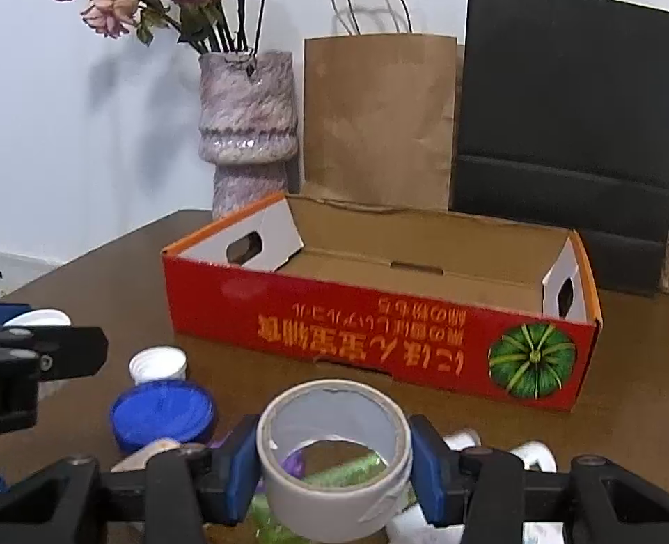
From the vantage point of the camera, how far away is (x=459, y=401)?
0.340 m

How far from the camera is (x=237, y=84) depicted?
604mm

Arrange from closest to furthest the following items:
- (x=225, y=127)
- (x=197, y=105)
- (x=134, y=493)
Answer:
(x=134, y=493) < (x=225, y=127) < (x=197, y=105)

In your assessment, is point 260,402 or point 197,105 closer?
point 260,402

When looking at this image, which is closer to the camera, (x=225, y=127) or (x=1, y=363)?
(x=1, y=363)

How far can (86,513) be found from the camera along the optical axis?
6.9 centimetres

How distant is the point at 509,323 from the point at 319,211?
317 millimetres

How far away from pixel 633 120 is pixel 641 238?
0.133 metres

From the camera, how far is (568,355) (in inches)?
12.15

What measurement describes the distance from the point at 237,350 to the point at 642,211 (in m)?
0.448

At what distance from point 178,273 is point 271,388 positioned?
0.121 meters

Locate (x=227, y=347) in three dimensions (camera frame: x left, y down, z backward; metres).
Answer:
(0.086, 0.060, -0.405)

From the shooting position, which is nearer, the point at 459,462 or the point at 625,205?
the point at 459,462

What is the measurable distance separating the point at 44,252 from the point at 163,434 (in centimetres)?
92.4

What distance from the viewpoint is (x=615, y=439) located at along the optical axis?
11.62 inches

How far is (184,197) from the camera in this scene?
84.1 cm

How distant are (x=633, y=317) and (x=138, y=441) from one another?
470 mm

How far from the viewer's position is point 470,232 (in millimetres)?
533

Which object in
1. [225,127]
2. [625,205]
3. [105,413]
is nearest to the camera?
[105,413]

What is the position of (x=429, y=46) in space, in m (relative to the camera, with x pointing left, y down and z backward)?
(-0.114, -0.275, -0.580)

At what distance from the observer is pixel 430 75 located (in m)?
0.589

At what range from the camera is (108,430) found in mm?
301

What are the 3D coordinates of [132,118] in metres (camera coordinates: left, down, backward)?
(0.349, -0.269, -0.824)
